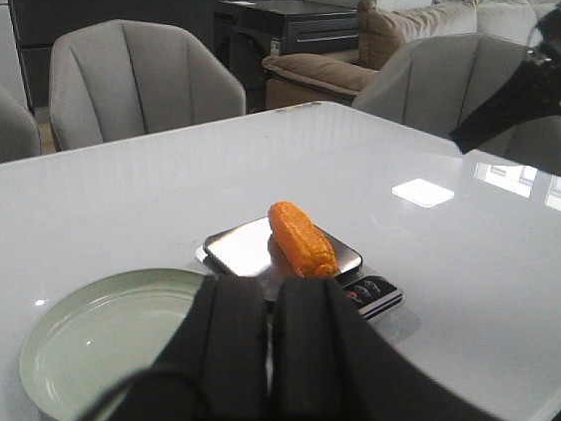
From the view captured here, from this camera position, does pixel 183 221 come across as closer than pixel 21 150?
Yes

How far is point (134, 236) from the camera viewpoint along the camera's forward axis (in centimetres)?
63.7

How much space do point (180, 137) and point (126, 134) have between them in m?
0.348

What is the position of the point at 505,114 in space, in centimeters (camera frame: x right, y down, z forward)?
(16.1, -6.9, 35.5)

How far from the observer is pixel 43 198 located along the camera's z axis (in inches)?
28.44

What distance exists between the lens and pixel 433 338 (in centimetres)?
49.3

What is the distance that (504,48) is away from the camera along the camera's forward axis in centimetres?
111.9

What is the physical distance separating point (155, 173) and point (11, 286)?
0.323 meters

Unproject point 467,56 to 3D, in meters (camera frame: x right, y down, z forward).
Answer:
(0.439, -0.362, 1.155)

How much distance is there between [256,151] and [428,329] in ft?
1.682

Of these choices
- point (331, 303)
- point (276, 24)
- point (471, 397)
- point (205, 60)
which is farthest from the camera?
point (276, 24)

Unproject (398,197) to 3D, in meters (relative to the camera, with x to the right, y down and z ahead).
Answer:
(0.184, -0.021, 0.764)

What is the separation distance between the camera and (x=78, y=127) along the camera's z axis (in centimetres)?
111.3

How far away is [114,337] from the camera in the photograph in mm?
463

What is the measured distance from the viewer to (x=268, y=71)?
7.094 ft

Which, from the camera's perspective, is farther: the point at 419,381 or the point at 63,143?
the point at 63,143

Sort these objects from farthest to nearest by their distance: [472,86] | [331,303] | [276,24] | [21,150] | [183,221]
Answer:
[276,24] → [472,86] → [21,150] → [183,221] → [331,303]

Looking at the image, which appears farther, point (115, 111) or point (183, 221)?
point (115, 111)

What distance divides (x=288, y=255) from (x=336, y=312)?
0.413 metres

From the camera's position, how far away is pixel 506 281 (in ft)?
1.907

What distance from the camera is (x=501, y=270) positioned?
0.599m

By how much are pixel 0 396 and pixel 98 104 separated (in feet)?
2.962

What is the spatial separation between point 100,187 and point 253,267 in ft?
1.197
